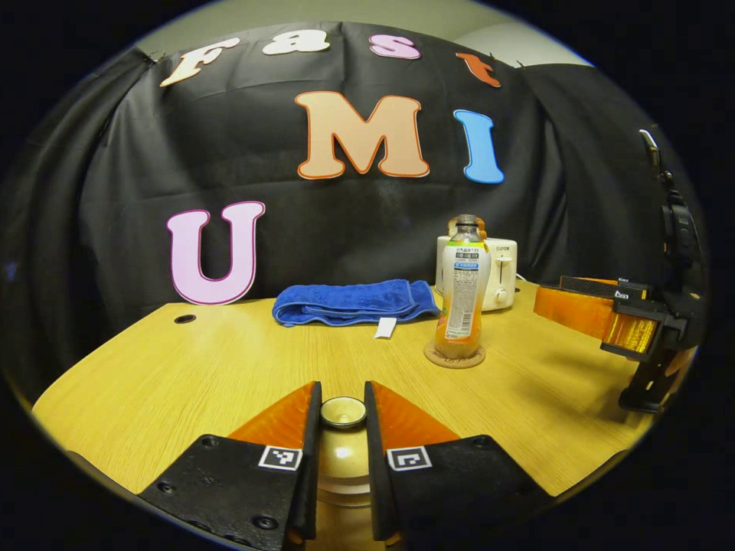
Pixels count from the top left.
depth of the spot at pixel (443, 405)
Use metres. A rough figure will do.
0.20 metres
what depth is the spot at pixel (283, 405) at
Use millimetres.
114 millimetres
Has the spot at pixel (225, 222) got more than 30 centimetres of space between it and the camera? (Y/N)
Y
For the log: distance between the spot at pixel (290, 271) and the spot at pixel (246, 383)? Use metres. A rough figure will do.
0.42 metres
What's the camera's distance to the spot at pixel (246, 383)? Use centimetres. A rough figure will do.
24 centimetres
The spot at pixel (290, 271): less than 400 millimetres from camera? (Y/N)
N
